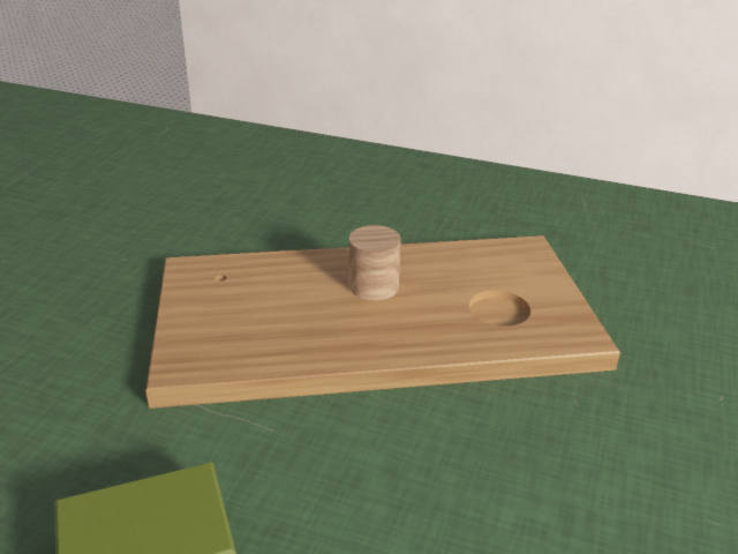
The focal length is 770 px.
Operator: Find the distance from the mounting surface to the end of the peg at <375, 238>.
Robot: 2.2 cm
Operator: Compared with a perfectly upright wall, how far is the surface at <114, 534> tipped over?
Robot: 90°
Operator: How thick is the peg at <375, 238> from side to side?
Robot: 2.0 cm
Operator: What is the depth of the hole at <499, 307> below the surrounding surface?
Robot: 0.4 cm
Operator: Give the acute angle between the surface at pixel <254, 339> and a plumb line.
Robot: 90°
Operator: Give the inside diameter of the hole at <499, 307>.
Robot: 2.4 cm
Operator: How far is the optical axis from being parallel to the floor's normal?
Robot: 57°
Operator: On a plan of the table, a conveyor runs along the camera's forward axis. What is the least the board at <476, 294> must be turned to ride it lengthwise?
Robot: 81°
